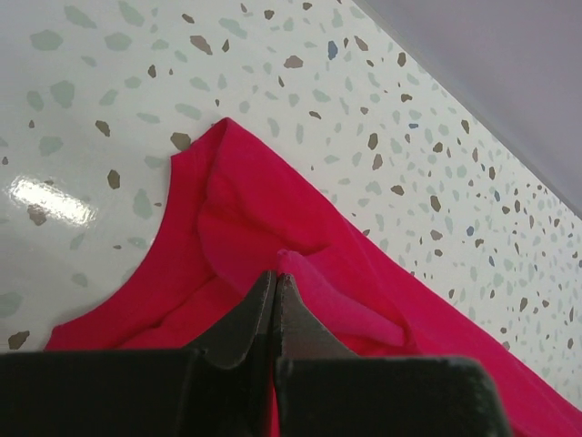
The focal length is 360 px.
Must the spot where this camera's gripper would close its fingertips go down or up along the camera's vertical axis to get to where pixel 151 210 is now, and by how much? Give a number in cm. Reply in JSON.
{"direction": "up", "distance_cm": 3.2}

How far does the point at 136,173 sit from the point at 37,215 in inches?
2.69

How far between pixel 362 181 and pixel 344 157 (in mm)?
32

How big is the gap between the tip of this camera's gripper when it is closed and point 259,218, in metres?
0.14

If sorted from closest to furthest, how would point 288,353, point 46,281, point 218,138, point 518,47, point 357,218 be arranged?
1. point 288,353
2. point 46,281
3. point 218,138
4. point 357,218
5. point 518,47

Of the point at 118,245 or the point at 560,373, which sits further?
the point at 560,373

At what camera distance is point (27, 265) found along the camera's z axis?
225 millimetres

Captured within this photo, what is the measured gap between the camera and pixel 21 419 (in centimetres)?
3.0

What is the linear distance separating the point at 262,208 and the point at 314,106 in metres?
0.13

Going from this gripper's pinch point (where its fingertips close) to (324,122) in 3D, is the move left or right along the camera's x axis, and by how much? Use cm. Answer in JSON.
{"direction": "right", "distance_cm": 3.5}

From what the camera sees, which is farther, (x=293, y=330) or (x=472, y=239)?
(x=472, y=239)

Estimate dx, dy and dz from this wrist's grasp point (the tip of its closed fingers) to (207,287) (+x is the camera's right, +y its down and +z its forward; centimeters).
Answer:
(-6.1, 2.6, 12.6)

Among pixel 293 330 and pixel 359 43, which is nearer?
pixel 293 330

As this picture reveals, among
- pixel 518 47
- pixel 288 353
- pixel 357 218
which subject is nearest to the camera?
pixel 288 353

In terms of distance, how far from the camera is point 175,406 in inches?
1.30

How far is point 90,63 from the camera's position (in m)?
0.26

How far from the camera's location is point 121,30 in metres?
0.27

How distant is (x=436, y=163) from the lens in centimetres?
43.1

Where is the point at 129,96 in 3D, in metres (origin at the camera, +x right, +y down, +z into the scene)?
(-0.126, -0.095, 0.265)

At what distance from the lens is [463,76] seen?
18.65 inches

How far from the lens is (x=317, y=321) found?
0.09 metres

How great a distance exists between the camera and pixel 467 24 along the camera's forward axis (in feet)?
1.32

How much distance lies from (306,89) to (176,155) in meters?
0.15

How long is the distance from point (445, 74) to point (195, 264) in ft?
1.35

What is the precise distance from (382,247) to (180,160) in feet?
0.72

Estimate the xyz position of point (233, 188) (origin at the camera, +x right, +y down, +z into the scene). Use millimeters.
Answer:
(-50, -26, 281)

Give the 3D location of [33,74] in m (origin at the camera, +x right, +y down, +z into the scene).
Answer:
(-0.178, -0.099, 0.237)
